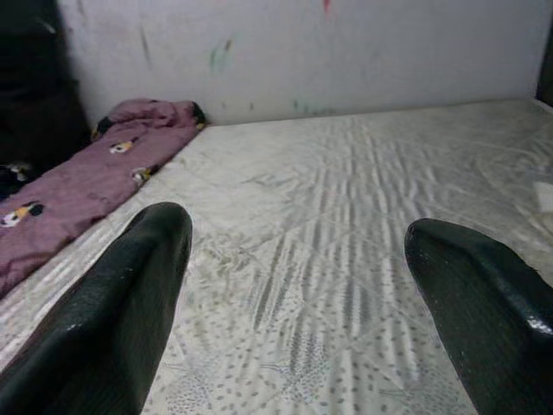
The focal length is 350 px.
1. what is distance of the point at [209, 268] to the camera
~0.680 meters
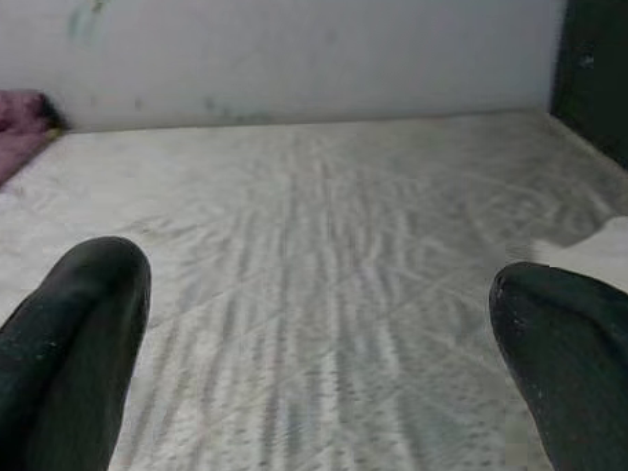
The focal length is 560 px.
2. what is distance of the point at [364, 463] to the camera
~0.537 meters
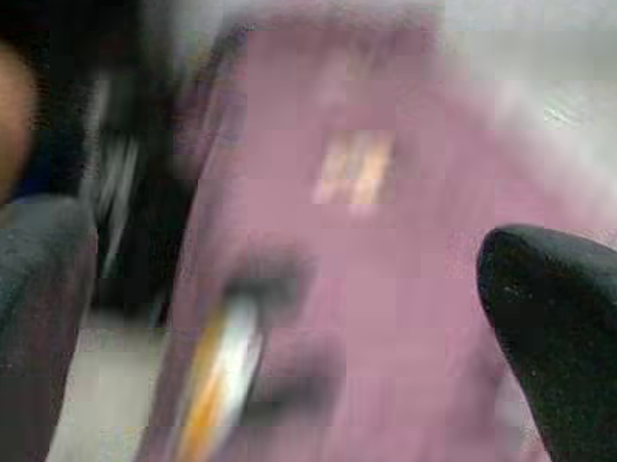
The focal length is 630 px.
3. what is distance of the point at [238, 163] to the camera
~0.831 meters
